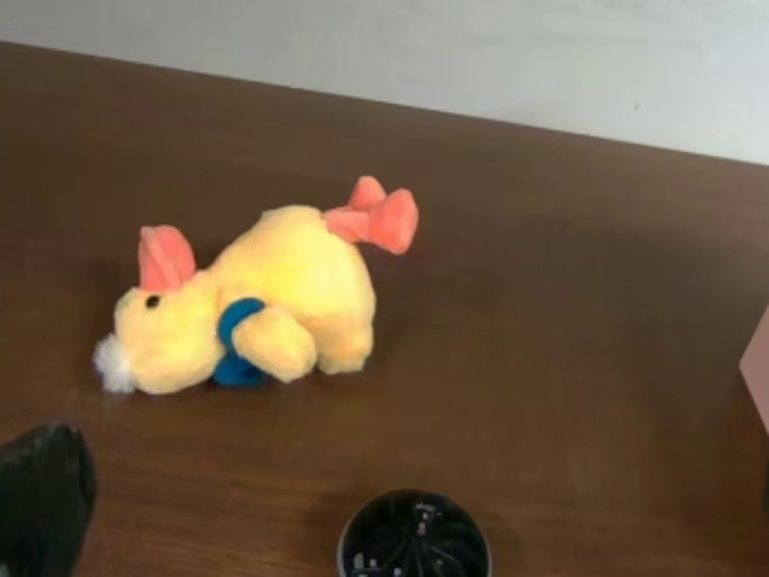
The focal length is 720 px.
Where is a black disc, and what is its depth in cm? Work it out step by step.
Pixel: (415, 553)
Opposite edges: (340, 543), (485, 543)
Size in the image = 485 − 340 = 145 px
Actual size ≈ 5.0 cm
Distance = focal length × actual size / size in the image = 720 × 5.0 / 145 = 24.8 cm
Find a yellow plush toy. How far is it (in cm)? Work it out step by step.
Pixel: (239, 322)
Opposite edges: (244, 234), (277, 378)
Size in the image = √((277 − 244)² + (378 − 234)²) = 148 px
Actual size ≈ 6.6 cm
Distance = focal length × actual size / size in the image = 720 × 6.6 / 148 = 32.1 cm
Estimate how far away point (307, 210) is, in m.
0.331
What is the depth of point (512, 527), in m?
0.279
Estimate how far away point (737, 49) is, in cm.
57.3
